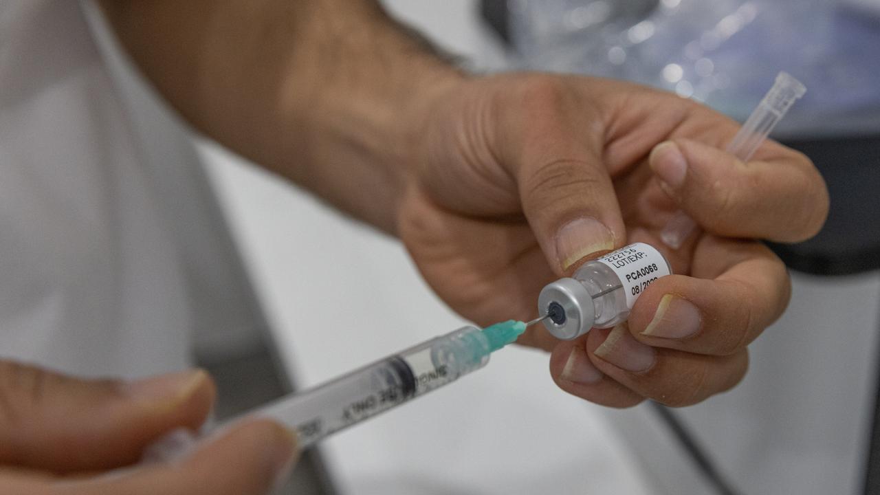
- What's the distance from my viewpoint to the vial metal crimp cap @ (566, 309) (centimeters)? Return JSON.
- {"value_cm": 27.6}
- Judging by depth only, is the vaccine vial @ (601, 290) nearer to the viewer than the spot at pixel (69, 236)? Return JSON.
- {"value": true}
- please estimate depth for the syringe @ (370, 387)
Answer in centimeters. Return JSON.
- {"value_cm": 28.2}
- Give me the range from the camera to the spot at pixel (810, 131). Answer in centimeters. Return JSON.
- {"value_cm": 39.8}
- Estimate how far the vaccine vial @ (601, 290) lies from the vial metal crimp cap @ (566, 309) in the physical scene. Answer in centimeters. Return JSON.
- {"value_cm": 0.9}
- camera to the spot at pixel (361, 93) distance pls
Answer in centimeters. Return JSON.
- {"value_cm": 41.2}
